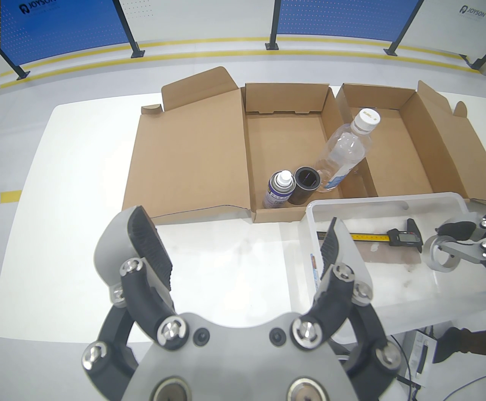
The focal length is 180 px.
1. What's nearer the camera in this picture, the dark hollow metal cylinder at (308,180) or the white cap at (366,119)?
Between the dark hollow metal cylinder at (308,180) and the white cap at (366,119), the lens is nearest to the white cap.
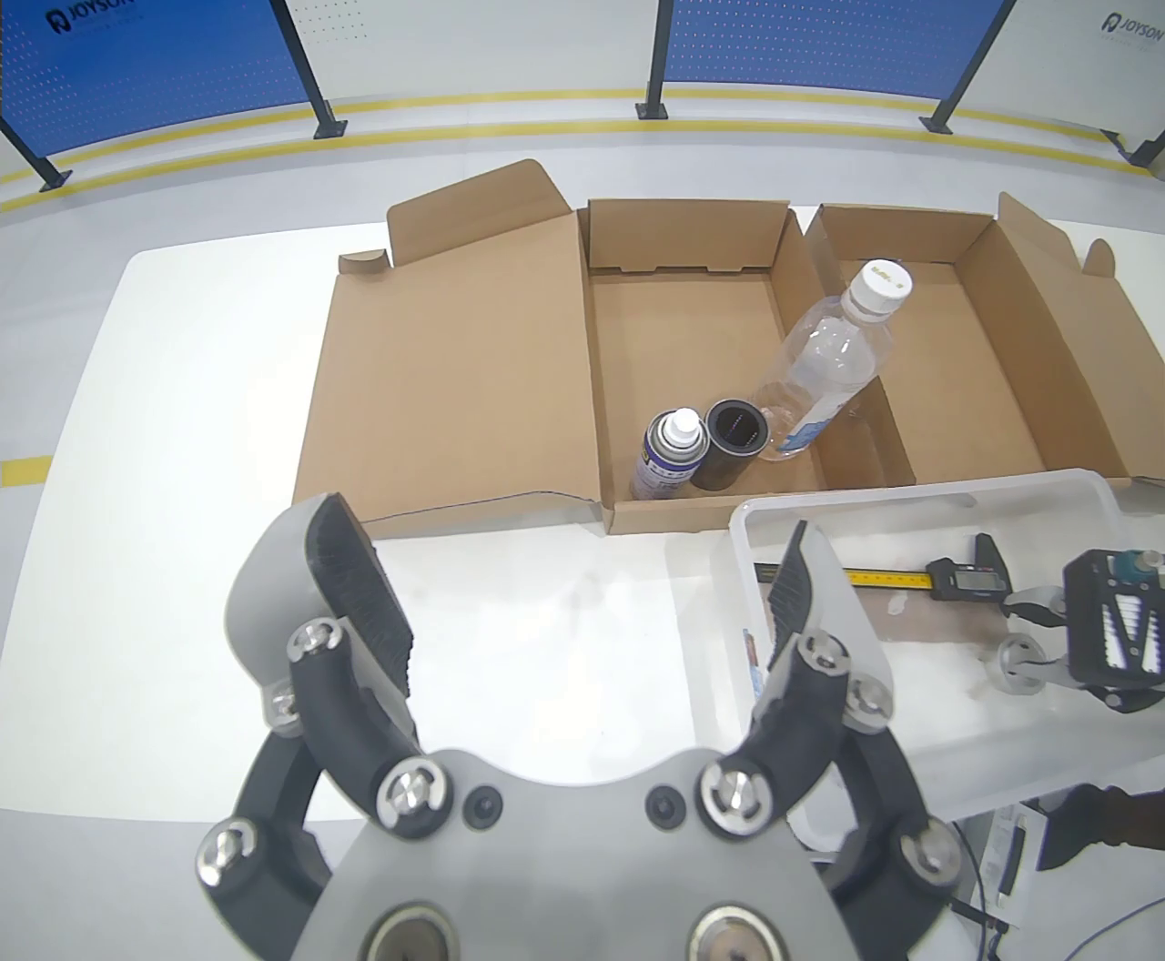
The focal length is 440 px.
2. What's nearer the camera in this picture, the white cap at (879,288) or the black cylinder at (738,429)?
Between the white cap at (879,288) and the black cylinder at (738,429), the lens is nearest to the white cap.
